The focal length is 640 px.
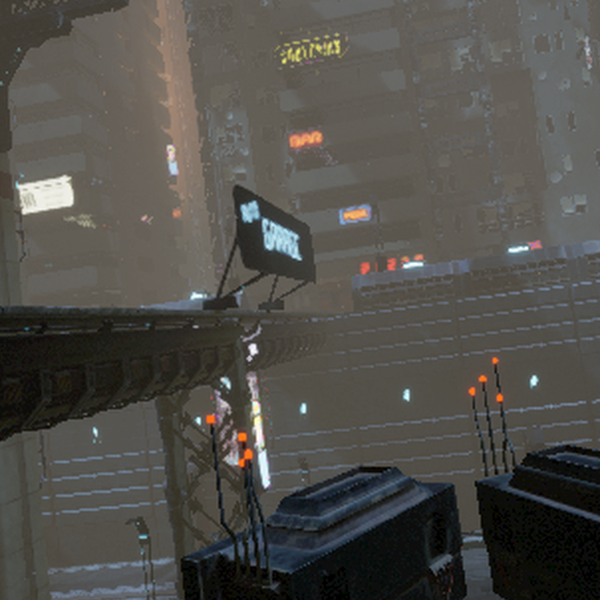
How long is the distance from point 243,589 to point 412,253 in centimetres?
4165

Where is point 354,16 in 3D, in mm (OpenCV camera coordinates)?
(4111, -20277, 44572)

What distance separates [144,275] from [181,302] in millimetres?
21897

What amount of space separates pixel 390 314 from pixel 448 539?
27.1m

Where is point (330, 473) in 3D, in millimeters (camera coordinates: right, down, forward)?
(1855, 9212, 34269)

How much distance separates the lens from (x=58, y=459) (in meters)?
38.7

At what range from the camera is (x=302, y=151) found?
4502cm

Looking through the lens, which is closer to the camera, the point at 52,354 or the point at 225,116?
the point at 52,354

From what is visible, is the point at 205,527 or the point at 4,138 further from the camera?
the point at 205,527

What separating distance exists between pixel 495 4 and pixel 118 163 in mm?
33479

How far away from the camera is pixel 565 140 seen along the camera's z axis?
4331 centimetres

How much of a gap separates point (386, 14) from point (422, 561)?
44346 millimetres

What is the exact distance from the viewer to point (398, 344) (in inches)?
1321

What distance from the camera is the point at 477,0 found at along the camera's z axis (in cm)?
4497

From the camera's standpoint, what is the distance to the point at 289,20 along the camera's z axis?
4551 centimetres

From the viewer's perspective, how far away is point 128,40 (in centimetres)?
6198

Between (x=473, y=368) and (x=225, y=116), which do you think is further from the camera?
(x=225, y=116)

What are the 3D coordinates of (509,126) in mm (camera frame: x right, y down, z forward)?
(16846, -13903, 48590)

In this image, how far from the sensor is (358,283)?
1373 inches

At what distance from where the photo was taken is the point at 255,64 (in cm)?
4938

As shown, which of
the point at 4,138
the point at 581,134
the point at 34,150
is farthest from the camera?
the point at 34,150

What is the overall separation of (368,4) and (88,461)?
34918 mm

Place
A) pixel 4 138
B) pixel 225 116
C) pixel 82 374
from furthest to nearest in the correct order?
pixel 225 116 > pixel 4 138 > pixel 82 374
